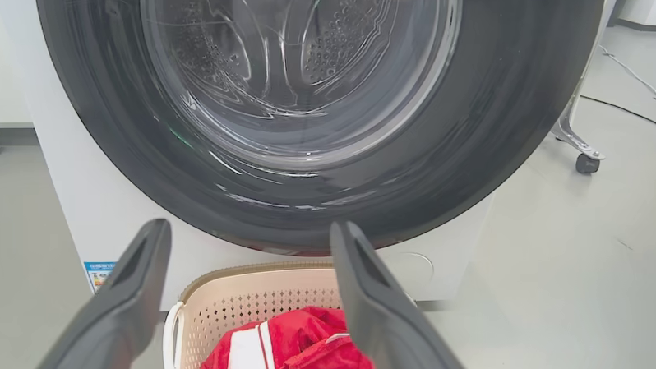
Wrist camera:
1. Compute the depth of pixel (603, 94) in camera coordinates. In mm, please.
1786 millimeters
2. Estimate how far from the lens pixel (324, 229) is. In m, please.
0.448 meters
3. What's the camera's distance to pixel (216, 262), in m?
0.556 meters
